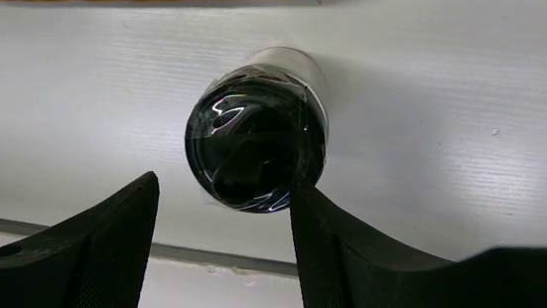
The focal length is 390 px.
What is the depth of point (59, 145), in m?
0.316
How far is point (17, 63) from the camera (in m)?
0.300
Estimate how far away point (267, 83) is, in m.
0.159
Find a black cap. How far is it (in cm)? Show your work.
Position in the image: (254, 133)
Opposite edges: (202, 186), (312, 95)
Apparent span = sqrt((312 - 202)^2 + (186 - 95)^2) = 143 px
Physical span ≈ 6.2 cm
Depth = focal length * physical span / apparent span = 390 * 6.2 / 143 = 16.9 cm
